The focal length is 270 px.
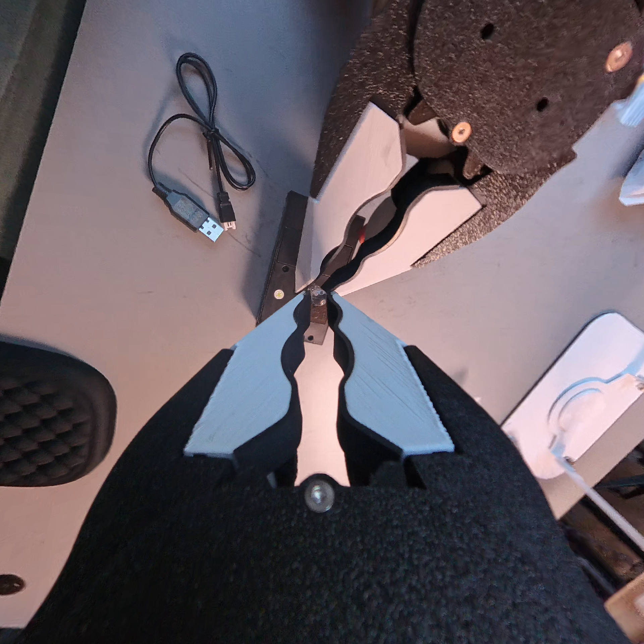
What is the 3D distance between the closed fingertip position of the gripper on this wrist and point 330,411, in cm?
16.9

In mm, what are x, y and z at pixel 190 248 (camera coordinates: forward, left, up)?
(201, 98, 55)

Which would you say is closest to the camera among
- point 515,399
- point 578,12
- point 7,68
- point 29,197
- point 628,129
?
point 578,12

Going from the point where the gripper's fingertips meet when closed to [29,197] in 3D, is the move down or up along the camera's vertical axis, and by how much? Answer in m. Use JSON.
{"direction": "up", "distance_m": 0.069}

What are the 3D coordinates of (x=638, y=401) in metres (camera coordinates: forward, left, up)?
(0.371, -0.435, -0.109)

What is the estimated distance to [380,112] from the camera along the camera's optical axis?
0.10m

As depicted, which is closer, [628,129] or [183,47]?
[183,47]

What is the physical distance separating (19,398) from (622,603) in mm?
510

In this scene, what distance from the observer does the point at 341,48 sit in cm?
17.4

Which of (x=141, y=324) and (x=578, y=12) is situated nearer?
(x=578, y=12)

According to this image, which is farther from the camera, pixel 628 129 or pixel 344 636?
pixel 628 129

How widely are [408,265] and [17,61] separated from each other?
0.23 m

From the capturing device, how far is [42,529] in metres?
0.27

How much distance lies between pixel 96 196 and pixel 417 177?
0.20m

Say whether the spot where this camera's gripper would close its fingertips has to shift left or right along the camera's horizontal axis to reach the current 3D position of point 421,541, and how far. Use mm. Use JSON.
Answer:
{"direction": "right", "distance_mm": 17}

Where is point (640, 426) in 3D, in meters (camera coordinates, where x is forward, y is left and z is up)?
(0.395, -0.466, -0.153)

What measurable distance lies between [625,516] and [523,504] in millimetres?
3186

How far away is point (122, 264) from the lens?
19.7 cm

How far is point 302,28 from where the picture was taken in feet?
0.55

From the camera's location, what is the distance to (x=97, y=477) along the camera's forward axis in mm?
257

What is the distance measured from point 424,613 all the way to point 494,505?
0.084 ft

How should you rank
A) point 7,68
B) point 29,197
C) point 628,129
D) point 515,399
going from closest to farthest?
point 7,68 → point 29,197 → point 628,129 → point 515,399

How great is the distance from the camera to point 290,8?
163 mm

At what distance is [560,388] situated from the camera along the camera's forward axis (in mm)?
328

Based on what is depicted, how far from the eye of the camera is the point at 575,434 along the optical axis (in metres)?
0.36

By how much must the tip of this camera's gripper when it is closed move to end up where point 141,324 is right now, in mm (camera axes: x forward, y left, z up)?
(62, 144, -17)

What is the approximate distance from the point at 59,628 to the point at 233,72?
0.24 m
